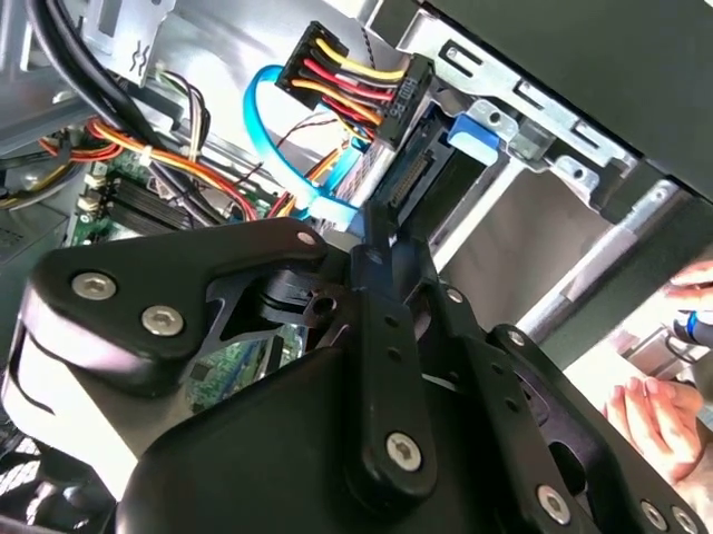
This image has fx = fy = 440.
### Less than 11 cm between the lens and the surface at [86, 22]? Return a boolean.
False

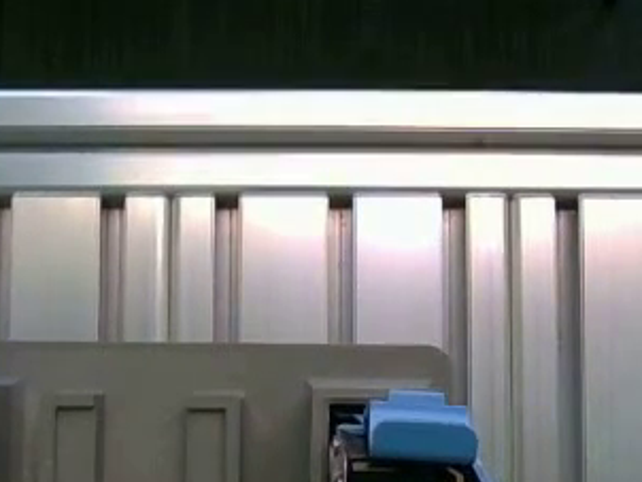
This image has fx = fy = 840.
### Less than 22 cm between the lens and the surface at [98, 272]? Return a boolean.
False

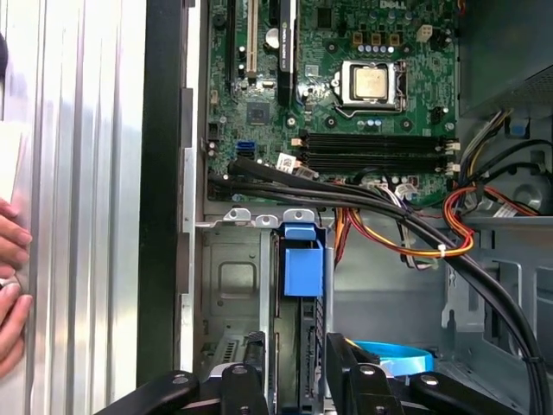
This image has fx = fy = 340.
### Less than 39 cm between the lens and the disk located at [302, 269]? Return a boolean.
True

